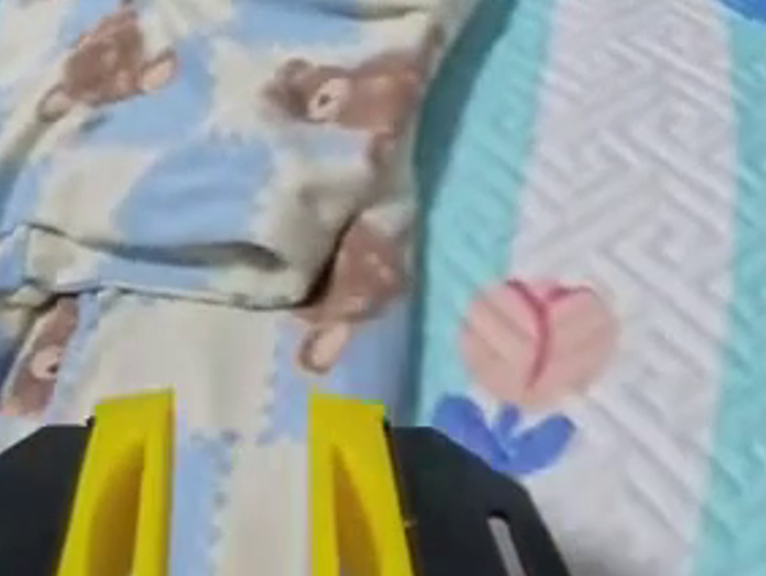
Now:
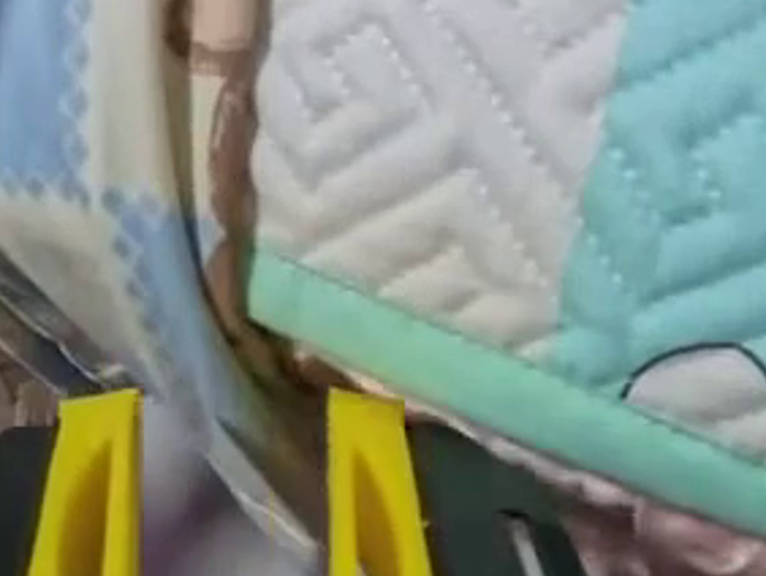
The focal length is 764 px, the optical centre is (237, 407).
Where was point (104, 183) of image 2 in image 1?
out of view
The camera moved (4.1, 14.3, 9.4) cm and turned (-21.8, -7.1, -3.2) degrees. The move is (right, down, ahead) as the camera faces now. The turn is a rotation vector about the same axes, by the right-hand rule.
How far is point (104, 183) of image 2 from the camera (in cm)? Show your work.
Match in image 1: out of view, so can't triangulate
Estimated depth ≈ 16.6 cm
